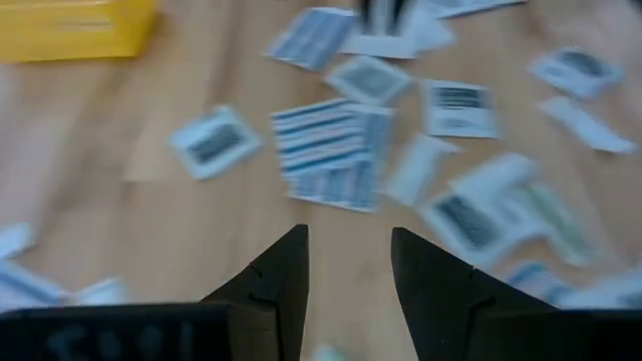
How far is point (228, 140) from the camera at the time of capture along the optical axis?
238mm

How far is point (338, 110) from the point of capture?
9.88 inches

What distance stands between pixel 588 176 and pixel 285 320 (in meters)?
0.23

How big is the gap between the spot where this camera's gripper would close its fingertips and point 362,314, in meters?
0.08

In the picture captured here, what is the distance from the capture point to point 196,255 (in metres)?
0.19

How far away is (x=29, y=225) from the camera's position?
0.21 metres

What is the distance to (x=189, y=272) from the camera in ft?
0.61

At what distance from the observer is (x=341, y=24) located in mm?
313

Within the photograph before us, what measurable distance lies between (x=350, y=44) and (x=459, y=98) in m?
0.11

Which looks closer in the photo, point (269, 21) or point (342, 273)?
point (342, 273)

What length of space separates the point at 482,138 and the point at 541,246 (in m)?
0.08

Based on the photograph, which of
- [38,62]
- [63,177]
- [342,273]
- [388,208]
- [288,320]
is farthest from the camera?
[38,62]

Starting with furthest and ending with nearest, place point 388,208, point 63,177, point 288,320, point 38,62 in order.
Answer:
point 38,62 → point 63,177 → point 388,208 → point 288,320

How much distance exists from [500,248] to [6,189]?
0.33 m

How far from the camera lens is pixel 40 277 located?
188 millimetres

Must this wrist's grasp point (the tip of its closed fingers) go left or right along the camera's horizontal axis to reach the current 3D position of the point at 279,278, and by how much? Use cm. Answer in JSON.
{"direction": "left", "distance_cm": 2.0}

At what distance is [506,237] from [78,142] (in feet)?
1.00

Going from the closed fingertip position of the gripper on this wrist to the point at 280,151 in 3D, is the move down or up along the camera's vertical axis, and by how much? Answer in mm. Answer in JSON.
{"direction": "up", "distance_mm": 41}

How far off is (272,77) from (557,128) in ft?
0.73

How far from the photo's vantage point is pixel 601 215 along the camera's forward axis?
196 millimetres

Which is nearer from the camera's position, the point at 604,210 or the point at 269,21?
the point at 604,210

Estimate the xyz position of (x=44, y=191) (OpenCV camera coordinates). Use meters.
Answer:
(-0.192, 0.005, 0.221)

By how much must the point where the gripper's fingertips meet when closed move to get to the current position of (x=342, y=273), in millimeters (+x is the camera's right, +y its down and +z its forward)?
(0, 32, 74)

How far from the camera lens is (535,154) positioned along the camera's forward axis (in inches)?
8.76

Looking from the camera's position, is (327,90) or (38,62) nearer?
(327,90)

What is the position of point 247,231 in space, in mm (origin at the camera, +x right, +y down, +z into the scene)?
(-47, 29, 200)

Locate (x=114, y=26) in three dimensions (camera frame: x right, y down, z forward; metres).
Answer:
(-0.173, -0.130, 0.266)
